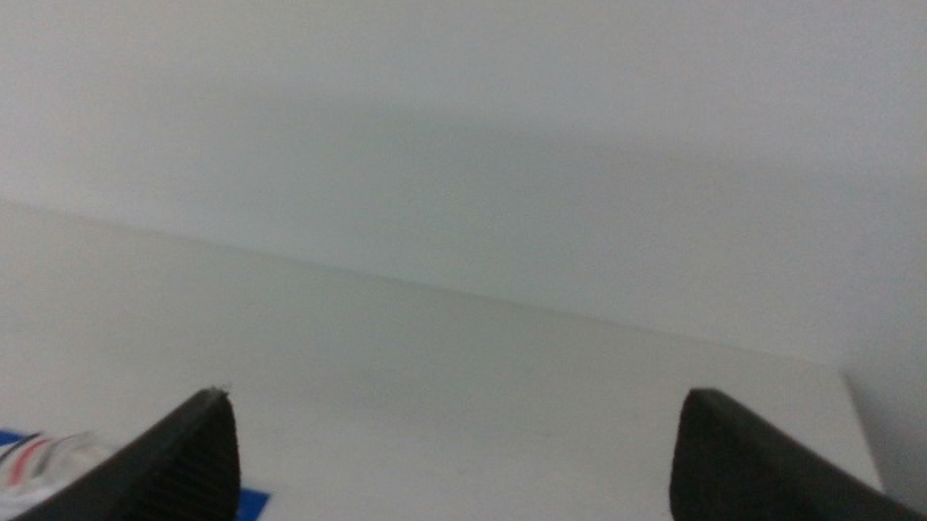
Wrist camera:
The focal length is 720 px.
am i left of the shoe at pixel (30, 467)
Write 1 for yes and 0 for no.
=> 0
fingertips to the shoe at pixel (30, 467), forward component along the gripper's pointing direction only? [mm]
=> 254
